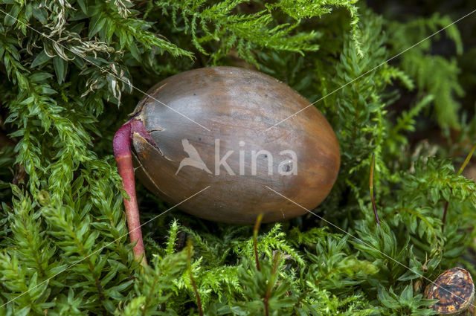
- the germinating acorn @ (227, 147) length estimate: 27 mm.
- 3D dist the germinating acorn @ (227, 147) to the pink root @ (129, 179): 12 mm.
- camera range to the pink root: 77 mm.
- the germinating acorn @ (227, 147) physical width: 18 mm.
